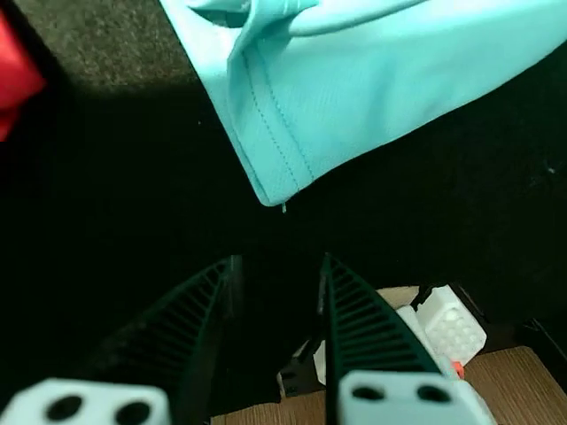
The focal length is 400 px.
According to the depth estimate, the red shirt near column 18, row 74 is 13.5 cm from the camera.
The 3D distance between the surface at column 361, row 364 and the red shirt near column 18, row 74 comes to 13.9 cm.
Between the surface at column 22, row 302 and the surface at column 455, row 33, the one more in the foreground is the surface at column 455, row 33.
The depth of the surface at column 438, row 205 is 19.8 cm.
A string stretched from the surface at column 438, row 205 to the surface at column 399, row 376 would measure 13.8 cm.
